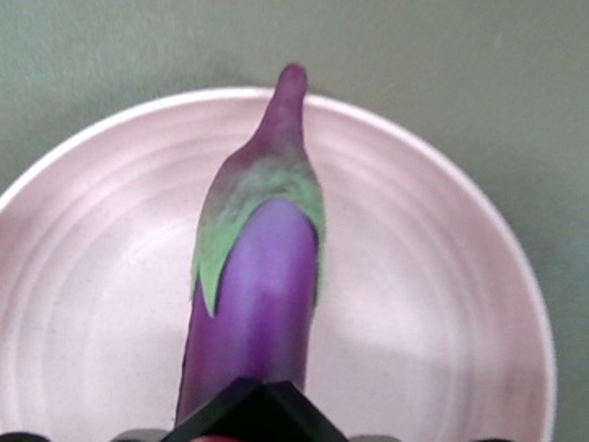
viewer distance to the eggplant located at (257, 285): 160 mm
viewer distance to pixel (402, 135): 192 mm
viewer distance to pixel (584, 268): 229 mm
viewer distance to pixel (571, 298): 230 mm
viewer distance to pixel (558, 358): 233 mm
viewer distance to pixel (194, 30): 212 mm
